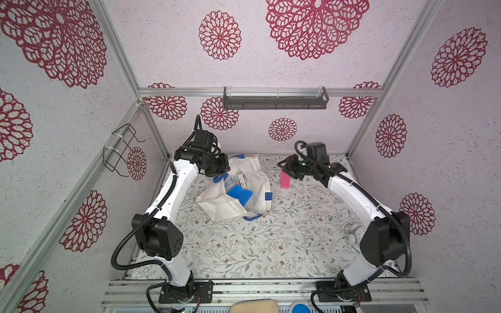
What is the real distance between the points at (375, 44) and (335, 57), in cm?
16.0
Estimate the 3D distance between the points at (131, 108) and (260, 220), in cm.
82.0
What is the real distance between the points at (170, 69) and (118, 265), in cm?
81.2
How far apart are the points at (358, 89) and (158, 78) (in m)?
0.962
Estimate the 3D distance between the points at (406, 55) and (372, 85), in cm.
16.1
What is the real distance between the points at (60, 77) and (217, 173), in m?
0.547
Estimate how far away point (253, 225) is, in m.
0.944
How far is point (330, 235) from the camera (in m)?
0.913
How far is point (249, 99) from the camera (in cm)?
94.8
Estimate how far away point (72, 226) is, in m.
0.620
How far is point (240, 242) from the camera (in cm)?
88.9
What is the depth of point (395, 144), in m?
0.904
